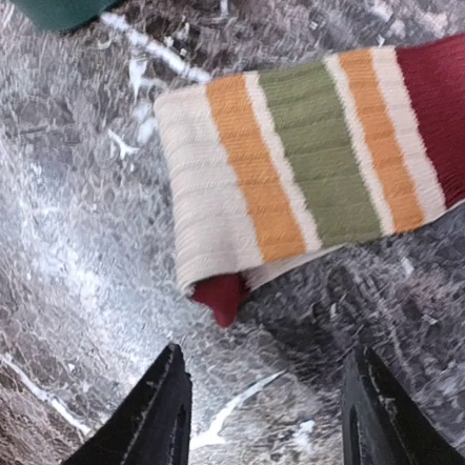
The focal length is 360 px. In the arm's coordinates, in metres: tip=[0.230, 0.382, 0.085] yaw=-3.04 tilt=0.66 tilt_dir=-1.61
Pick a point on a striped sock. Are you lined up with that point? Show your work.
Striped sock: pixel (297, 162)
Where the gripper would land if lowered straight down: (249, 318)
Offset right in the image ≈ 0.018 m
Offset up in the image ≈ 0.064 m
Image right, in the arm's axes = (cos(yaw), sin(yaw)) = (cos(-3.04), sin(-3.04)) = (-0.995, -0.101)
Image up, in the arm's axes = (-sin(yaw), cos(yaw)) = (0.101, -0.995)
Move = offset right × image right + offset up × image up = 0.018 × (-0.995, -0.101) + 0.064 × (0.101, -0.995) = (-0.011, -0.065) m
New position = tip + move = (0.230, 0.382) + (-0.011, -0.065) = (0.219, 0.317) m
Distance to move = √((-0.011)² + (-0.065)²) = 0.066 m
Lined up (within 0.02 m)? 0.066 ≥ 0.02, so no
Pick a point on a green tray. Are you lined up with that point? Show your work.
Green tray: pixel (54, 8)
Where the gripper would land if lowered straight down: (249, 318)
Offset right in the image ≈ -0.092 m
Offset up in the image ≈ 0.139 m
Image right, in the arm's axes = (cos(yaw), sin(yaw)) = (cos(-3.04), sin(-3.04)) = (-0.995, -0.101)
Image up, in the arm's axes = (-sin(yaw), cos(yaw)) = (0.101, -0.995)
Move = offset right × image right + offset up × image up = -0.092 × (-0.995, -0.101) + 0.139 × (0.101, -0.995) = (0.106, -0.129) m
New position = tip + move = (0.230, 0.382) + (0.106, -0.129) = (0.336, 0.253) m
Distance to move = √(0.106² + (-0.129)²) = 0.167 m
Lined up (within 0.02 m)? 0.167 ≥ 0.02, so no
